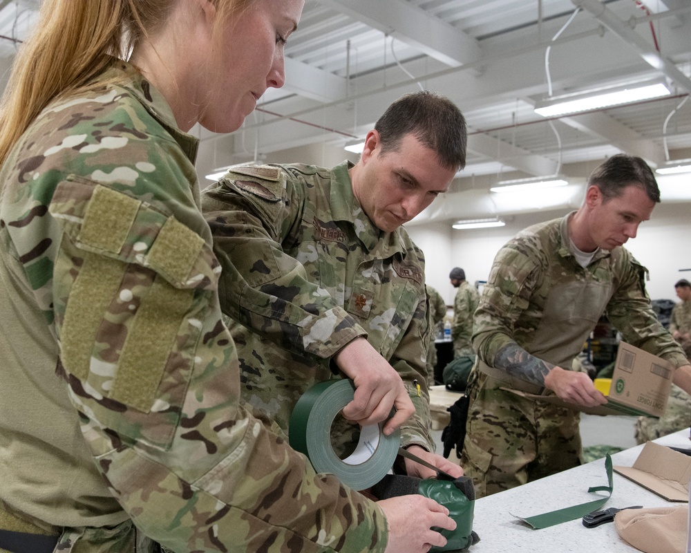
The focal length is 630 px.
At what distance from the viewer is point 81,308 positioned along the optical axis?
0.58m

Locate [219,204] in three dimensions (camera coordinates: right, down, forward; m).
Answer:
(-0.27, -0.15, 1.34)

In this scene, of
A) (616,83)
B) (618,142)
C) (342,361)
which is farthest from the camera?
(618,142)

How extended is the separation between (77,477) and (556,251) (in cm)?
253

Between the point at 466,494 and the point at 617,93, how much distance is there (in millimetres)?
4845

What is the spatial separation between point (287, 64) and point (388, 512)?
7.73 meters

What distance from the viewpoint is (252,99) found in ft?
2.93

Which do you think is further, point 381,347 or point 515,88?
point 515,88

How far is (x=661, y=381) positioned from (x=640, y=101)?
769cm

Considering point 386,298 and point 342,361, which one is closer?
point 342,361

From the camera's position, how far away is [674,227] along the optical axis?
40.4 ft

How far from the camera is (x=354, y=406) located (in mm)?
972

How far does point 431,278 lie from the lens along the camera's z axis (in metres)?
15.7

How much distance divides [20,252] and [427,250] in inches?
593

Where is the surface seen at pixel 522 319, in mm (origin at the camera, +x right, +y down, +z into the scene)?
(809, 198, 2883)

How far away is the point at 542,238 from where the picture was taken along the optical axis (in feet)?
9.48

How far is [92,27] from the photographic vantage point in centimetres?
75

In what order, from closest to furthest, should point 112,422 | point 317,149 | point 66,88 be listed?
point 112,422, point 66,88, point 317,149

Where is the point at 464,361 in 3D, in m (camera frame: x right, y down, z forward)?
(1.16, 0.82, 6.10)

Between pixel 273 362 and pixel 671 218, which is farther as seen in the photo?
pixel 671 218

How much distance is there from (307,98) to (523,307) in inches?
299

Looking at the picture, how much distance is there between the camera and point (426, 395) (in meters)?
1.63

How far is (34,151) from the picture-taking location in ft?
2.05
